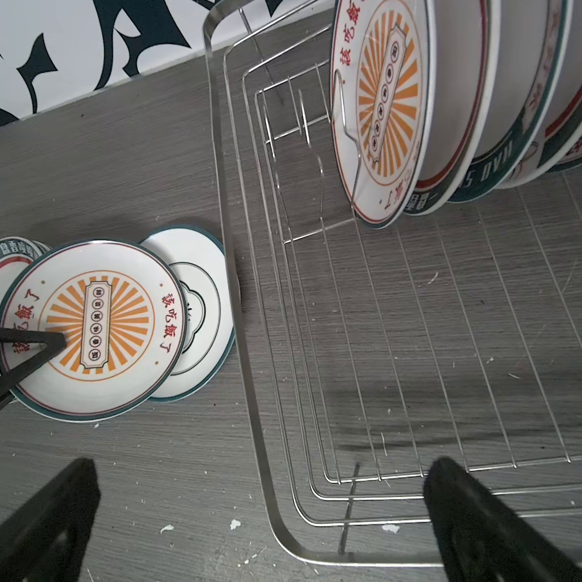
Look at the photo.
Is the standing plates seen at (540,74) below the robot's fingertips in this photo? No.
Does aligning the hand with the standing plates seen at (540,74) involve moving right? Yes
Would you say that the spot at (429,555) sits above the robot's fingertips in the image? No.
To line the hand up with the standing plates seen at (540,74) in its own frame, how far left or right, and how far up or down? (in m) 0.141 meters to the right, 0.096 meters up.
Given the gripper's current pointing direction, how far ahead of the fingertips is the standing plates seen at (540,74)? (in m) Approx. 0.134 meters.
